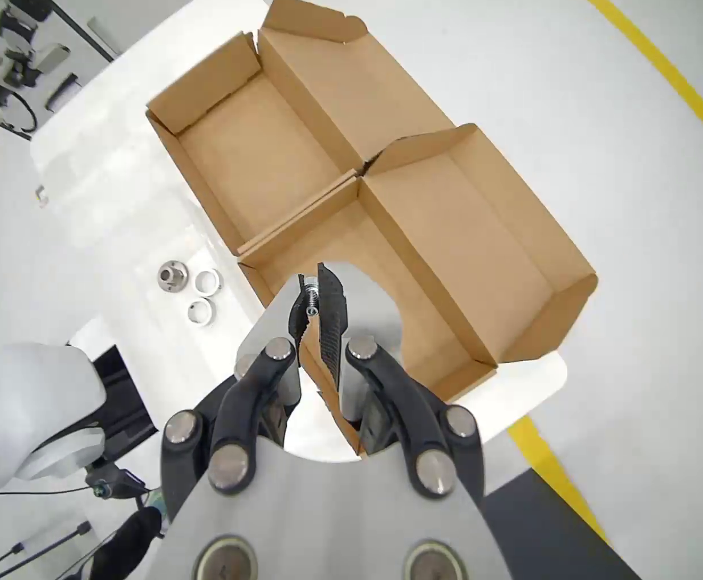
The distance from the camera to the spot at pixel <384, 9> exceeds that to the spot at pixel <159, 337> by 29.3 inches.
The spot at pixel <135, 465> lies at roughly 31.0 inches from the camera.
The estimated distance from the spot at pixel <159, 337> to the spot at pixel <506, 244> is 23.6 inches.
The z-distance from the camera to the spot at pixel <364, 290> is 4.1 inches.
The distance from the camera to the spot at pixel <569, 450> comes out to 41.1 inches.
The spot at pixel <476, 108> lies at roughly 45.2 inches from the camera.
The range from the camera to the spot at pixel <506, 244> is 17.4 inches.
